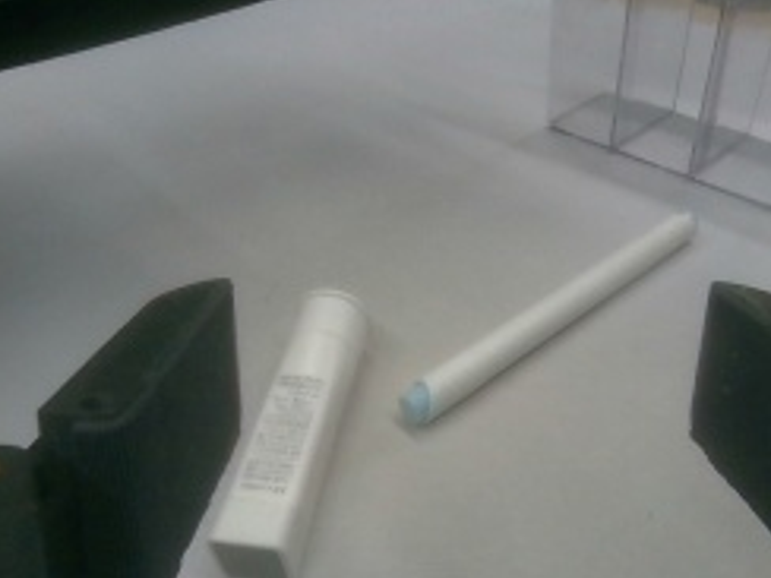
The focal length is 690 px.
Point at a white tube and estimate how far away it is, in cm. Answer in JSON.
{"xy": [263, 525], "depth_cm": 16.5}
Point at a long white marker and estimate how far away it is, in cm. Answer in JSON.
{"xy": [453, 380], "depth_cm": 21.2}
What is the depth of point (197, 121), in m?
0.392
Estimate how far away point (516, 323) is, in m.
0.229
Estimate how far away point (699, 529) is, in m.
0.180
